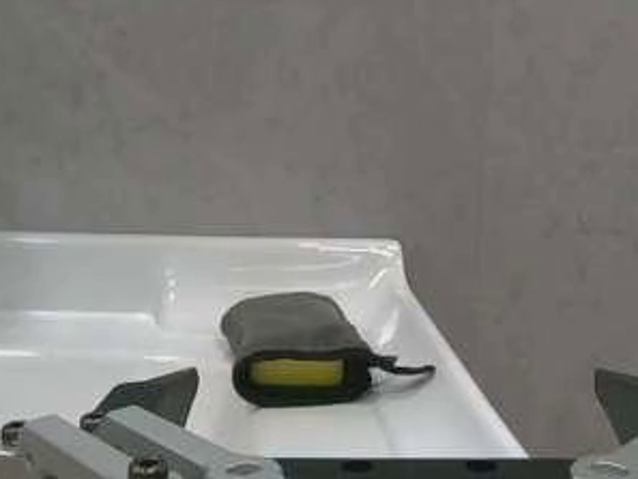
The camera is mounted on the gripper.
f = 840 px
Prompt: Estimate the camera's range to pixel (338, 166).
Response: About 31.5 inches.

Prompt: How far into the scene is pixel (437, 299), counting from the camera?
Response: About 32.9 inches.

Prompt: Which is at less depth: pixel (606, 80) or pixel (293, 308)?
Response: Pixel (293, 308).

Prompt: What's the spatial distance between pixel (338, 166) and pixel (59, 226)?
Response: About 10.5 inches.

